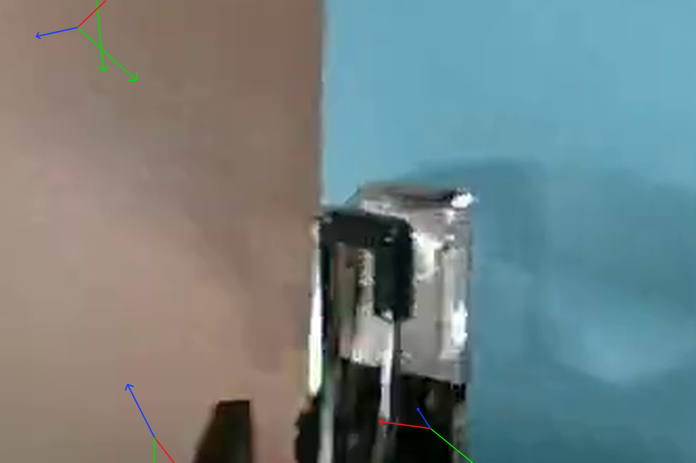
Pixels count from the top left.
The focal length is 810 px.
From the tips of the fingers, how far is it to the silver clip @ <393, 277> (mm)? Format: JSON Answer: {"answer_mm": 55}
